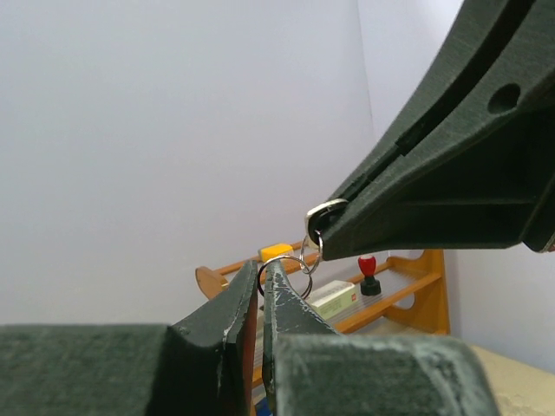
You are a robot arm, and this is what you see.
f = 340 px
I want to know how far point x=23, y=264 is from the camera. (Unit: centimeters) 49.5 centimeters.
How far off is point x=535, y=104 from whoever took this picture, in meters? 0.089 meters.
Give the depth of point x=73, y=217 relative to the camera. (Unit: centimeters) 52.7 centimeters.
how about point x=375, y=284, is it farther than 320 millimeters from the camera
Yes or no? Yes.
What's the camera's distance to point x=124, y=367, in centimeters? 3.1 centimeters.
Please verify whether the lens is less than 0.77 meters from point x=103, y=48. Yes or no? Yes.
